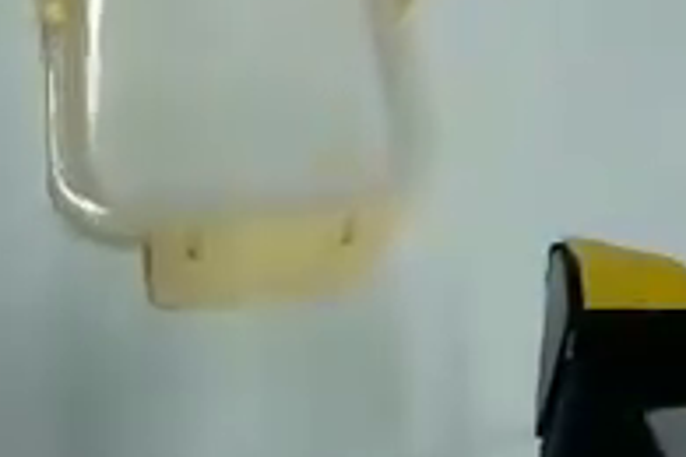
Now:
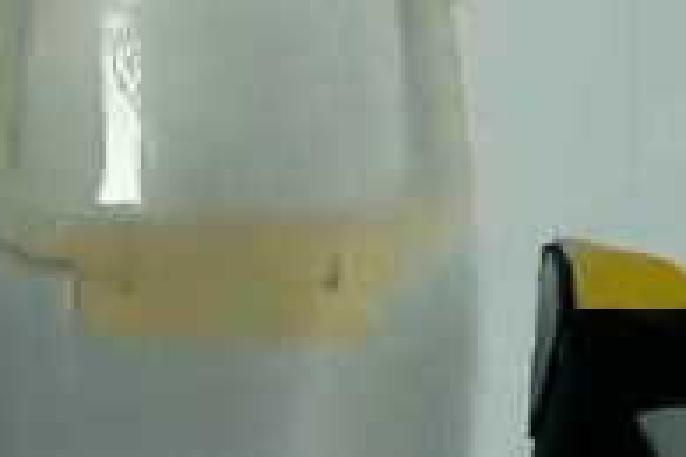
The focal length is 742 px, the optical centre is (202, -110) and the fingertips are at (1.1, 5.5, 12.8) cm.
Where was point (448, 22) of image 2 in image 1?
[412, 36]
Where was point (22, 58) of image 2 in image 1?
[84, 76]
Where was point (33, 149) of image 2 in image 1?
[96, 148]
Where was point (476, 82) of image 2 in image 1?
[437, 82]
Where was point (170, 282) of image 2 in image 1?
[221, 249]
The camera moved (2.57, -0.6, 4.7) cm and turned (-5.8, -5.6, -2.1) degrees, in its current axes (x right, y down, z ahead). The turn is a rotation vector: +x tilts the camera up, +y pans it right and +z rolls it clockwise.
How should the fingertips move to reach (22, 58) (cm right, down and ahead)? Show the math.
In image 1: (84, 76)
Lens distortion: small
Corrected for the turn = (84, 76) rotated by (5.8, 5.6, 2.1) degrees = (154, -7)
Shift in x = 154 - 22 = 132 px
Pixels from centre = 154 - 202 = -48 px
Depth = (focal length · move right - pixels from centre · move ahead) / shift = (742 · 2.57 - (-48) · 4.7) / 132 = (1906.94 - (-225.6)) / 132 = 2132.54 / 132 = 16.2 cm
Right of the camera ≈ -4.1 cm
Down from the camera ≈ 3.8 cm
From the fingertips = (right, down, depth) - fingertips = (-4.1, 3.8, 16.2) - (1.1, 5.5, 12.8) = (-5.2, -1.7, 3.4) cm
Would closing now pinch that exact spot? no
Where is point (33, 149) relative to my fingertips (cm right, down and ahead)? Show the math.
In image 1: (96, 148)
Lens distortion: significant, but it mostly cancels in the depth
Corrected for the turn = (96, 148) rotated by (5.8, 5.6, 2.1) degrees = (164, 62)
Shift in x = 164 - 33 = 131 px
Pixels from centre = 164 - 202 = -38 px
Depth = (focal length · move right - pixels from centre · move ahead) / shift = (742 · 2.57 - (-38) · 4.7) / 131 = (1906.94 - (-178.6)) / 131 = 2085.54 / 131 = 15.9 cm
Right of the camera ≈ -3.9 cm
Down from the camera ≈ 6.0 cm
From the fingertips = (right, down, depth) - fingertips = (-3.9, 6.0, 15.9) - (1.1, 5.5, 12.8) = (-5.0, 0.5, 3.1) cm
Would closing now pinch that exact spot? no
